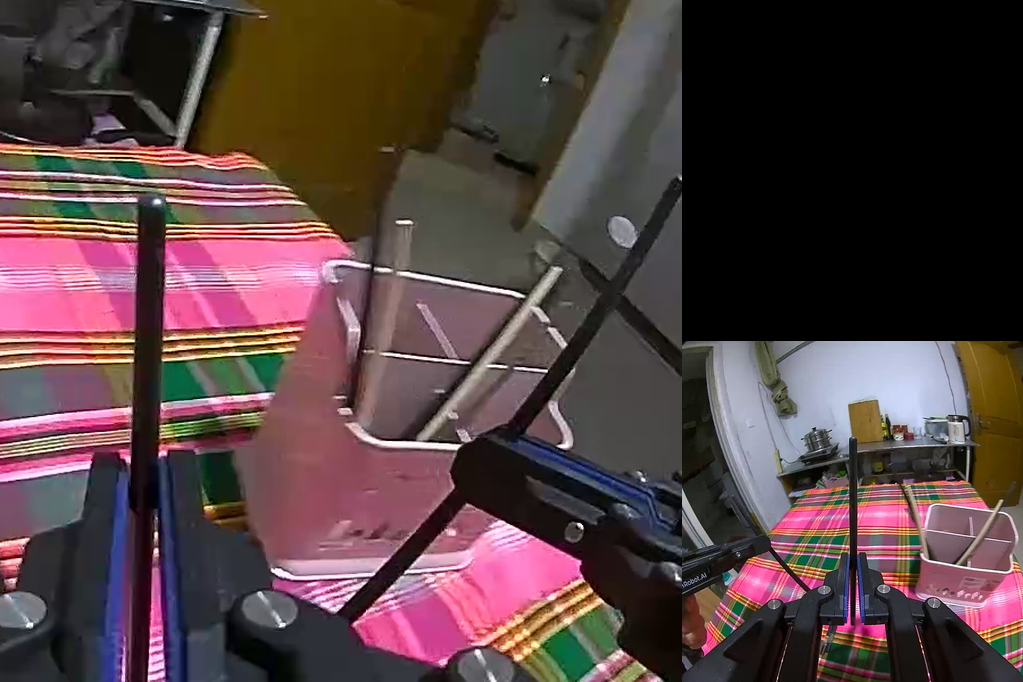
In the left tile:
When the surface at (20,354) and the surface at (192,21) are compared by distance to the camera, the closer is the surface at (20,354).
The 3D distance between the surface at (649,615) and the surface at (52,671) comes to 0.110 m.
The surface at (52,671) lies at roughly 0.070 m from the camera.
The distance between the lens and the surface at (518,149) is 4.066 m.
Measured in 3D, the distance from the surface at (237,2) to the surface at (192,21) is 0.148 m.
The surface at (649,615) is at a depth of 0.122 m.
